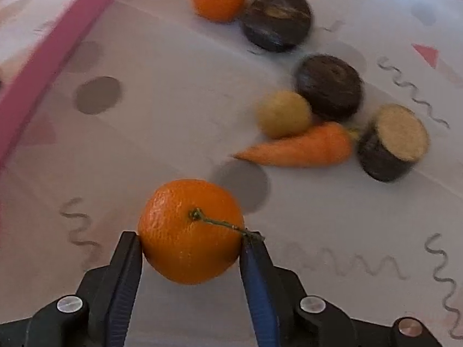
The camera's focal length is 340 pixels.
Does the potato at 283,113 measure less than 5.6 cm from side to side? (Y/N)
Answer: Y
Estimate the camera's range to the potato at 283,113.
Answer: ~17 cm
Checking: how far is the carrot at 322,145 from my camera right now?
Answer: ~16 cm
